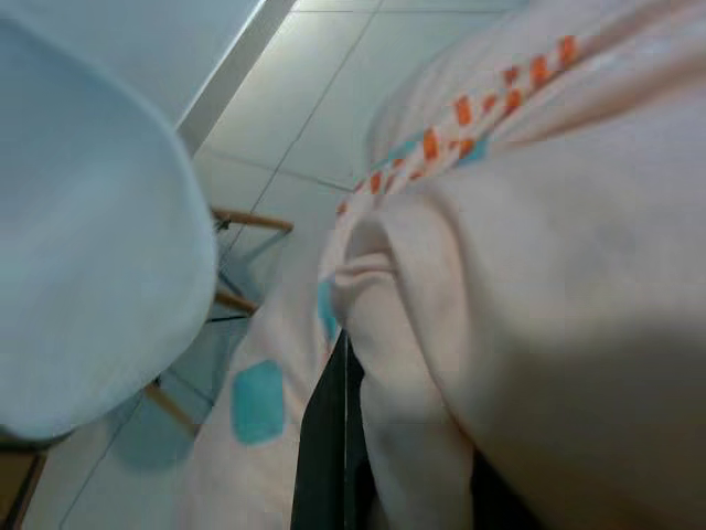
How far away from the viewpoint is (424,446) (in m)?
0.060

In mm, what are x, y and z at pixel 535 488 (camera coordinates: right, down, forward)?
(26, 33, 63)

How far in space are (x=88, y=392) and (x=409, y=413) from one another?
66.0 centimetres

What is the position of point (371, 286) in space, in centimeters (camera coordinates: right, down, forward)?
(0.3, 0.4, 6.8)

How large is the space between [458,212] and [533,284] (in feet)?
0.049

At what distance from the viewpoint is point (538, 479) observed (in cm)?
6.3

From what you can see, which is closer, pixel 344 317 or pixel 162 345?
pixel 344 317

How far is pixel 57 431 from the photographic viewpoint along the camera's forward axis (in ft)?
1.926

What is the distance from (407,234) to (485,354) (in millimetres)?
21

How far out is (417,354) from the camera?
0.209ft

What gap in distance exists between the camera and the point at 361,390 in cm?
6.6

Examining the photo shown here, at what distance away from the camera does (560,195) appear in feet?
0.217

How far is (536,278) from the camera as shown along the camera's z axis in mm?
62

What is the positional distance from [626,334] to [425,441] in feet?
0.105

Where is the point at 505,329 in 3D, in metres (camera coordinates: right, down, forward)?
(0.021, 0.010, 0.060)

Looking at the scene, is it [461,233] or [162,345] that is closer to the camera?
[461,233]

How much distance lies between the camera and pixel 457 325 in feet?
0.207

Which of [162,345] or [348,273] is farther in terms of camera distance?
[162,345]

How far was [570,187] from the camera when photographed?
0.066m
